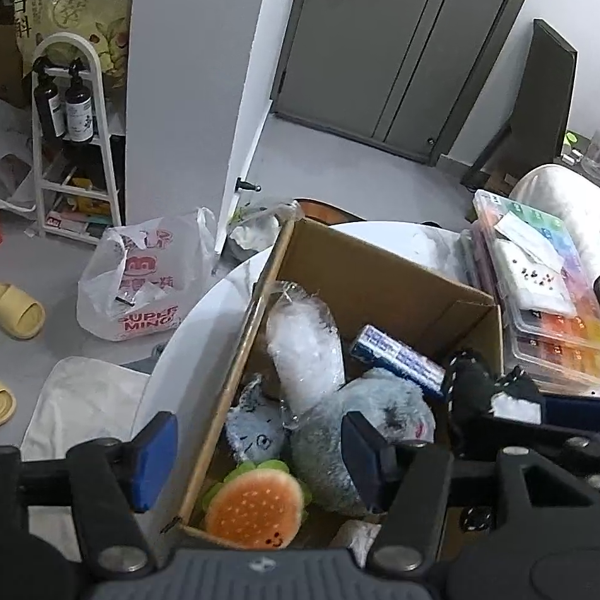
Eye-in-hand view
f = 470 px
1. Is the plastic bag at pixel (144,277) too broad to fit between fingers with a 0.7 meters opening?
No.
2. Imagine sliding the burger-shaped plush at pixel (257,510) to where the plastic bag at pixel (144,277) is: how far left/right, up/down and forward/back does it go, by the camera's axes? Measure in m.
Left: 0.264 meters / up: 0.184 meters / forward: 0.822 meters.
